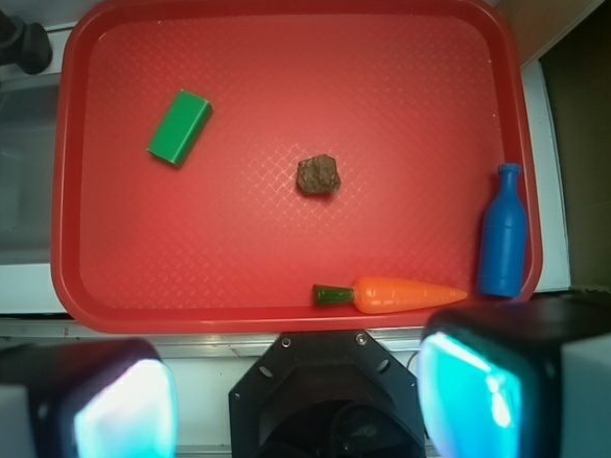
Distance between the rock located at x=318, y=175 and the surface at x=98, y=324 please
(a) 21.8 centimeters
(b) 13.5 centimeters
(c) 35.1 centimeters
(a) 21.8 centimeters

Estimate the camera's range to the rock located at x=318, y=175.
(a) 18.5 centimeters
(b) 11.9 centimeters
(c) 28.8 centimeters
(c) 28.8 centimeters

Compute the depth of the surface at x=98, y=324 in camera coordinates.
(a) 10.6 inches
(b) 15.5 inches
(a) 10.6 inches

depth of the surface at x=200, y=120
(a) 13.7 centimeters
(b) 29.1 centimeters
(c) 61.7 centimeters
(b) 29.1 centimeters

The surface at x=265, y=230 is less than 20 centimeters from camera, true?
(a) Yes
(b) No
(b) No

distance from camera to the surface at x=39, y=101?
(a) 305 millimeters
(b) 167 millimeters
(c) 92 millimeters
(a) 305 millimeters

